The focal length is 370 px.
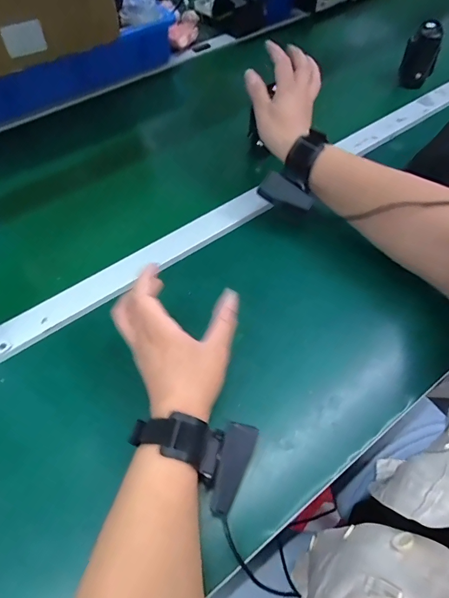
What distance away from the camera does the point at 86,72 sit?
2.226 ft

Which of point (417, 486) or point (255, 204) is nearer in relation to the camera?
point (417, 486)

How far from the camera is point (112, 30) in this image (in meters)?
0.637

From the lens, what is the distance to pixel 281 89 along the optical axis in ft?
1.547

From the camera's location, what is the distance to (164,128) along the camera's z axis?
90.6cm

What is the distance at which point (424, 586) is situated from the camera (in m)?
0.217

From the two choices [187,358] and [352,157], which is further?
[352,157]

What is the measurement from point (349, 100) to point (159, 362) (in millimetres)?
1058

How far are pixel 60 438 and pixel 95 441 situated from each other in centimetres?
3.5

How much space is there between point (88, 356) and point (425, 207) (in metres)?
0.390

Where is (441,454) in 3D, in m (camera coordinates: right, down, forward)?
(0.159, 0.116, 0.274)

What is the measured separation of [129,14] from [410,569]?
88.6 cm

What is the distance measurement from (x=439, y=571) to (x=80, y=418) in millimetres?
327

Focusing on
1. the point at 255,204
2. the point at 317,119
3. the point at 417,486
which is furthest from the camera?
the point at 317,119

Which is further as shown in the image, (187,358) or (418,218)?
(418,218)

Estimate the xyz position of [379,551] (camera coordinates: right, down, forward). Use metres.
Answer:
(0.108, 0.179, 0.257)

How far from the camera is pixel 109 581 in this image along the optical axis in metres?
0.230

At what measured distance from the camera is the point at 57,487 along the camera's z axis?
1.105 ft

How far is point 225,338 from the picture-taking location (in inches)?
12.57

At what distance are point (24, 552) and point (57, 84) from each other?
72.7cm

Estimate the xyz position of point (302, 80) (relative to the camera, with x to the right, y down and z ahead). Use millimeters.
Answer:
(96, -274, 479)

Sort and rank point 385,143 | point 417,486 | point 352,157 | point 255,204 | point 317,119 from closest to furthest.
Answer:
point 417,486
point 352,157
point 255,204
point 385,143
point 317,119

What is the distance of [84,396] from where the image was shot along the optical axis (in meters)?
0.391
